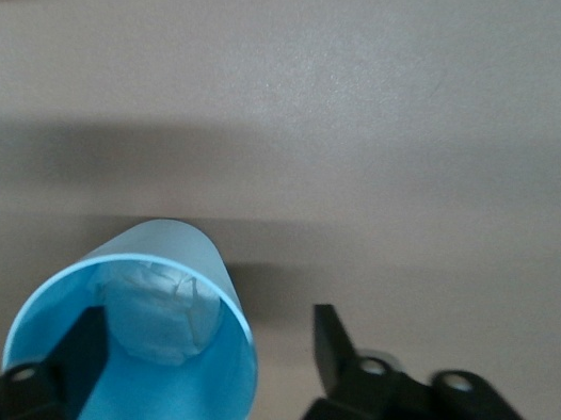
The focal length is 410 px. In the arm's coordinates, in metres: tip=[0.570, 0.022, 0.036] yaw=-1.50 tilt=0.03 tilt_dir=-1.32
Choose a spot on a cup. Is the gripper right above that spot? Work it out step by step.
Cup: at (162, 336)
Spot straight below the gripper: (213, 284)
Gap right in the image ≈ -0.024 m
Gap up in the image ≈ -0.025 m
Image right, in the arm's axes = (cos(yaw), sin(yaw)) = (cos(-1.50), sin(-1.50)) = (0.071, -0.997)
Image up, in the arm's axes = (-sin(yaw), cos(yaw)) = (0.997, 0.071)
Move = gap right · image right + gap up · image up = -0.024 · (0.071, -0.997) + (-0.025) · (0.997, 0.071) = (-0.027, 0.022) m
New position = tip + move = (0.570, 0.022) + (-0.027, 0.022) = (0.543, 0.044) m
Distance to move = √((-0.027)² + 0.022²) = 0.035 m
Lined up (within 0.02 m)? 0.035 ≥ 0.02, so no
